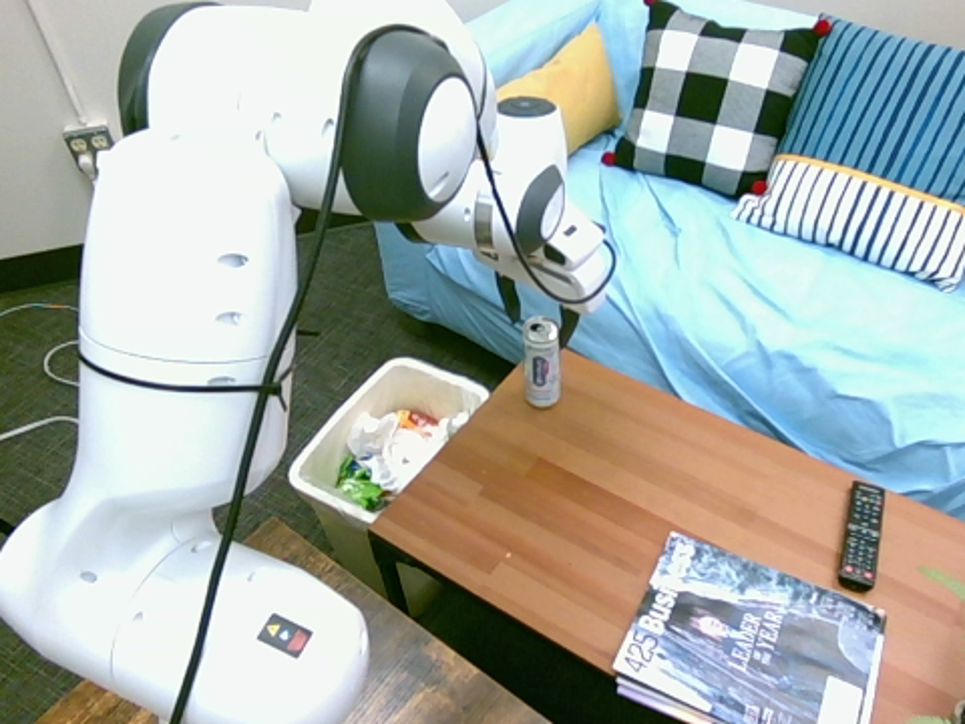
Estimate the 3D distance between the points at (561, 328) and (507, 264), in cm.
11.1
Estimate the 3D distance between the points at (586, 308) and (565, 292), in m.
0.033
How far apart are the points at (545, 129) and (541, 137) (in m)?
0.010
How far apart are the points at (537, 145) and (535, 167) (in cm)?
2.5
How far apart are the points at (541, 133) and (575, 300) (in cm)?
22.4
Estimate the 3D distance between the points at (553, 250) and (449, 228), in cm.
14.5
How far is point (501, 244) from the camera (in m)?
0.833
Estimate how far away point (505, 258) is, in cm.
103.2
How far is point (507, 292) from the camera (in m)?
1.094
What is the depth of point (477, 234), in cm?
83.3
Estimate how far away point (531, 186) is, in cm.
81.2
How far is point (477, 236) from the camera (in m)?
0.834
